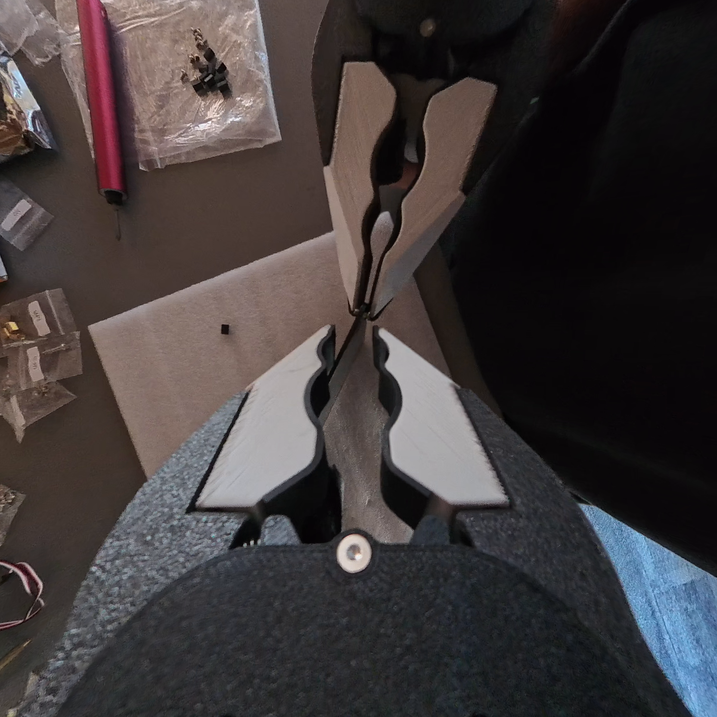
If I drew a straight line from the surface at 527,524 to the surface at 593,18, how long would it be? About 237 millimeters.
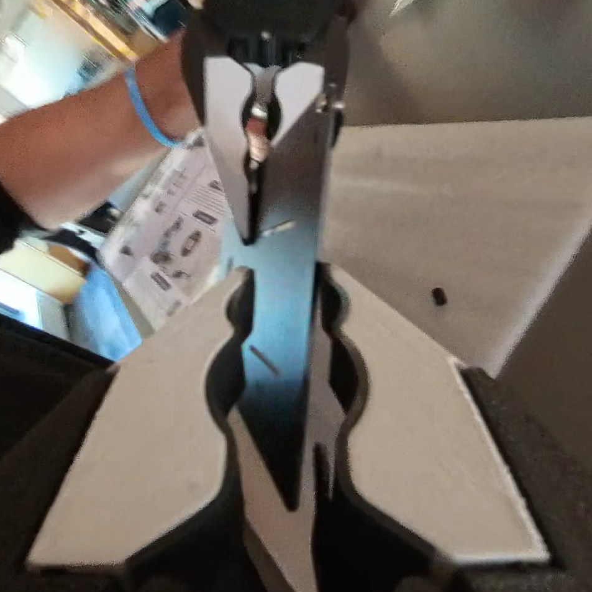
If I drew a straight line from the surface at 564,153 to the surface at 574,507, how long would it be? About 245 millimeters.
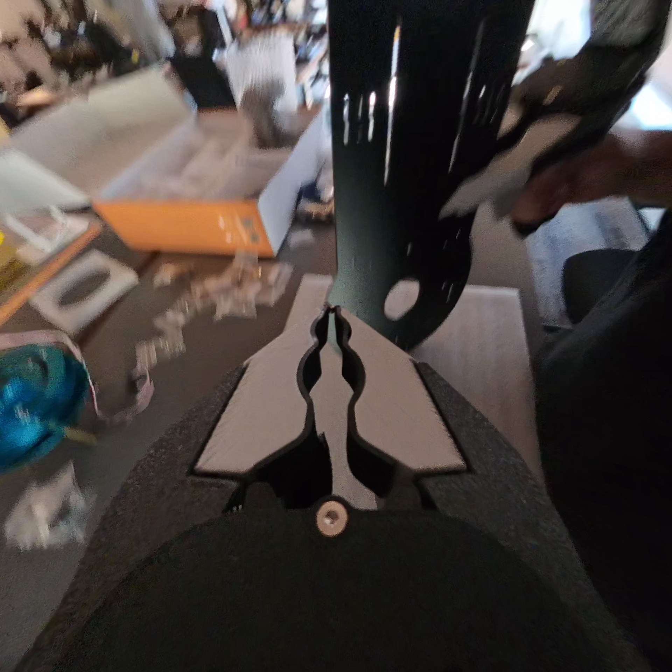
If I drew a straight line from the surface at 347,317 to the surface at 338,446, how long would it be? About 192 millimeters.
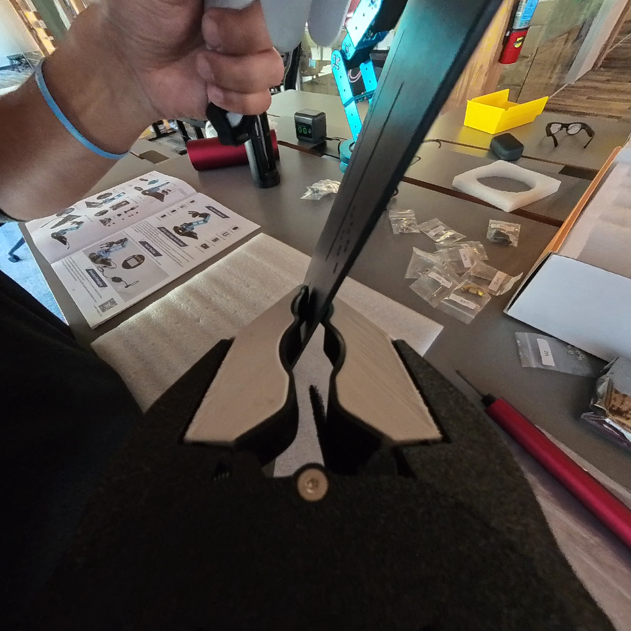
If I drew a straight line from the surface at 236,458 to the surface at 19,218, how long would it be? About 373 millimeters.
